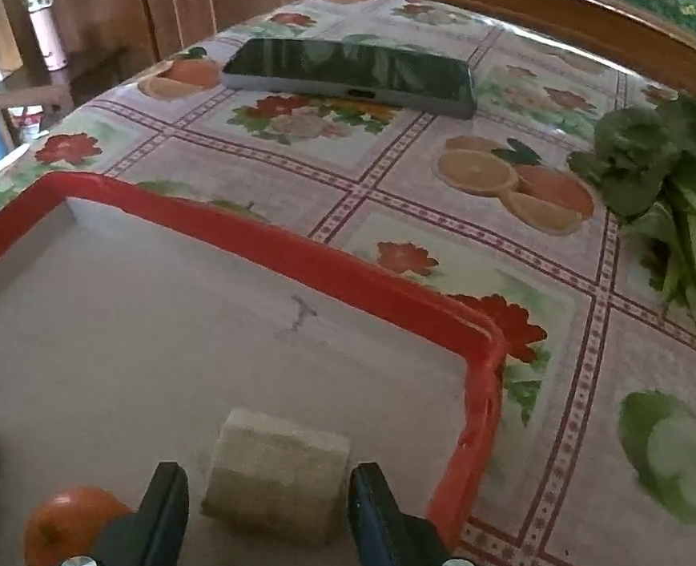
Distance of point (621, 264) from the lens (centimeters)? Number only. 21.0
Find the distance between point (329, 337) and the camera. Report lengths in centimeters. Number only. 16.8
i need the depth for point (160, 163)
Report lengths in centimeters. Number only. 24.4
What's the distance to point (524, 541) from the camera position (centimeters)? Number only. 12.6
Judging from the image, how far is point (112, 100) from point (329, 337) (centimeters)? Number only. 23.1
does point (112, 100) sit further than 52 cm away from the lens No
If I'm looking through this camera, how far away is point (193, 416) (centimeters)? Number only. 14.4
